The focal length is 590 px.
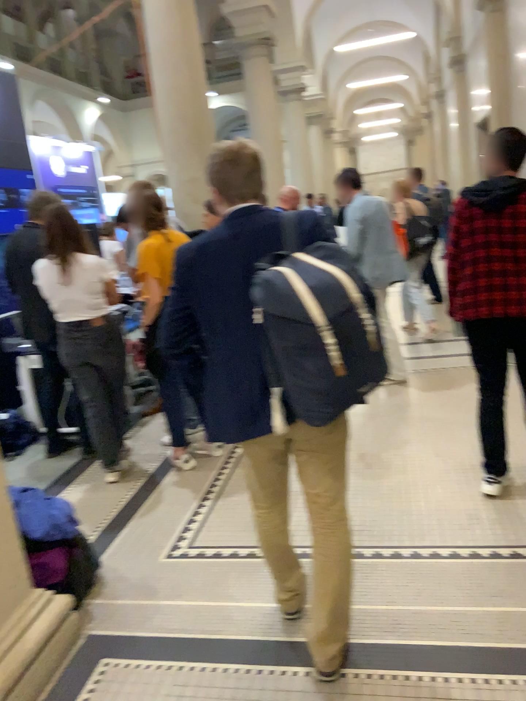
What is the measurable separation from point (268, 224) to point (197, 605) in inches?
60.7

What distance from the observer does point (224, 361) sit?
5.84 feet

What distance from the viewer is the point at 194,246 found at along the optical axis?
1793 millimetres

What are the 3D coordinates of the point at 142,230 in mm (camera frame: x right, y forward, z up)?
(-803, 3865, 783)

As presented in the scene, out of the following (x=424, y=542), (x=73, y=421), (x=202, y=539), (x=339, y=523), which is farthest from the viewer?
(x=73, y=421)

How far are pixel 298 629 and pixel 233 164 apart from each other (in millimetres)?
1640

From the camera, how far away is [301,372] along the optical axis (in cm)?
160

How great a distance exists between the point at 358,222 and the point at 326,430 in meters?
3.00

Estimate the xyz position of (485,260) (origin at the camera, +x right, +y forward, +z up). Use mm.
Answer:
(1052, 2787, 421)

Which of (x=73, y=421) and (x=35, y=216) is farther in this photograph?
(x=73, y=421)

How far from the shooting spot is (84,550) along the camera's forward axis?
99.4 inches

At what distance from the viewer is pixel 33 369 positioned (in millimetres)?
4238

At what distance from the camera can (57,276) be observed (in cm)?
331

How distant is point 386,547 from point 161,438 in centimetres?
218

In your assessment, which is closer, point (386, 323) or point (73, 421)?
point (73, 421)

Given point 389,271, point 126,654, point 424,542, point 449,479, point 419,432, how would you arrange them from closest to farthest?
1. point 126,654
2. point 424,542
3. point 449,479
4. point 419,432
5. point 389,271

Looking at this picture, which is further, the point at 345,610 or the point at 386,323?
the point at 386,323

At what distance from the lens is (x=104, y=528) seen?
303cm

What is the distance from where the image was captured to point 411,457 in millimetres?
3436

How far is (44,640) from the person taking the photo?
81.1 inches

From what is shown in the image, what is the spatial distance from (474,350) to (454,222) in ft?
2.12

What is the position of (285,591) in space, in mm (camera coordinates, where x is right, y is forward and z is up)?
(78, 2180, -906)

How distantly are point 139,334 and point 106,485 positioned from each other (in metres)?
0.95
